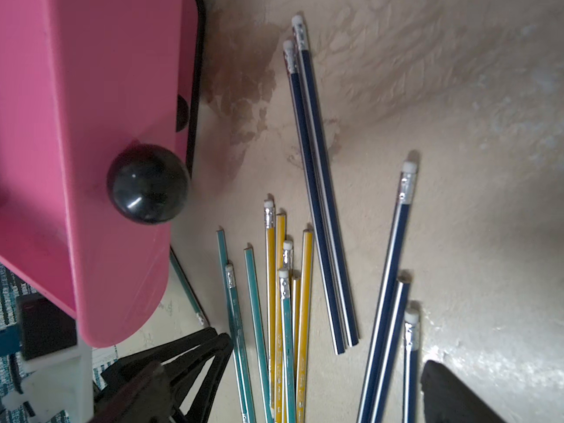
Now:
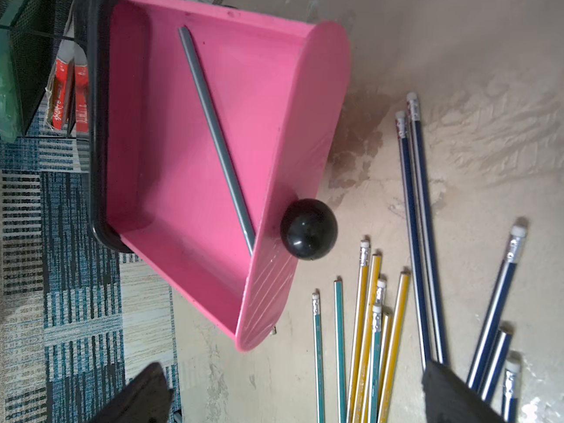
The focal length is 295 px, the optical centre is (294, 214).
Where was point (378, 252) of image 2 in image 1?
[282, 211]
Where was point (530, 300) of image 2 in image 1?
[424, 243]
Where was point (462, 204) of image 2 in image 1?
[356, 144]
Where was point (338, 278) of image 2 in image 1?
[248, 245]
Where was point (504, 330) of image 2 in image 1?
[402, 280]
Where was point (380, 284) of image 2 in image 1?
[286, 247]
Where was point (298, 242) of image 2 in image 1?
[135, 202]
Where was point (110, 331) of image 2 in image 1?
hidden
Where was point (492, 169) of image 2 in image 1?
[382, 99]
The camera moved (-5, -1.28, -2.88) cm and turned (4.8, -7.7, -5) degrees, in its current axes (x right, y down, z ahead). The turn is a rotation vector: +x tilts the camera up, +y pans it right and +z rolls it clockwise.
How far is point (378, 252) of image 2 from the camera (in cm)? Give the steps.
Same point in image 1: (282, 211)
Lens distortion: small
Without the rotation = (282, 211) rotated by (-4.8, 7.7, 5) degrees = (321, 236)
Parallax in x = 321 - 378 = -57 px
Pixels from centre = 321 - 294 = 27 px
Depth = (focal length · move right - pixels from centre · move ahead) / parallax = (295 · (-5) - 27 · (-2.88)) / (-57) = (-1475 - (-77.76)) / (-57) = -1397.24 / (-57) = 24.5 cm
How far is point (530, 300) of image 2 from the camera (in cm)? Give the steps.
Same point in image 1: (424, 243)
Lens distortion: small, but non-square pixels can throw off triangulation
Depth ≈ 16.6 cm
